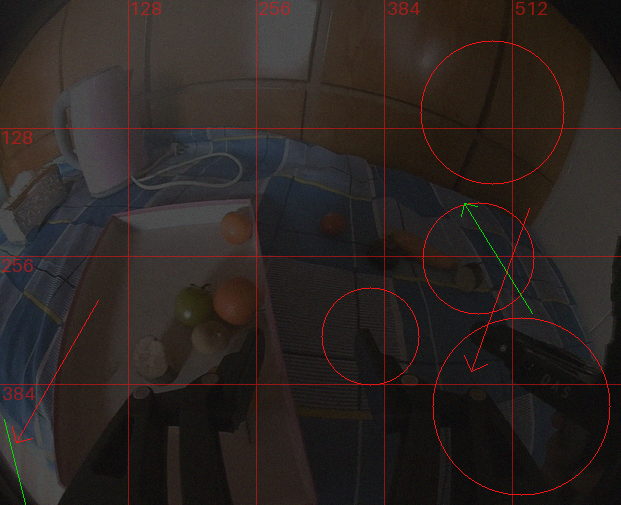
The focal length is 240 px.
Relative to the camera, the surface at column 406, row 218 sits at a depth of 324 mm.
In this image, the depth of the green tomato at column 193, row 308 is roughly 163 mm.
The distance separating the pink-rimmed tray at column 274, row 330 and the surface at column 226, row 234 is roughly 124 mm.
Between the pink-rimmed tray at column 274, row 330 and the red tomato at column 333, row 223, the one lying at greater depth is the red tomato.
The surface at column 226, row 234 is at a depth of 235 mm.
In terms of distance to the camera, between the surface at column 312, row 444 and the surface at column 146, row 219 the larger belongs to the surface at column 146, row 219.
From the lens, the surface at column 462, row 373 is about 179 mm away.
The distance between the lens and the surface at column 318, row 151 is 421 mm.
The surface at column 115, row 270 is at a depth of 198 mm.
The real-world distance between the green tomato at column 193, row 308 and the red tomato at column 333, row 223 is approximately 189 mm.
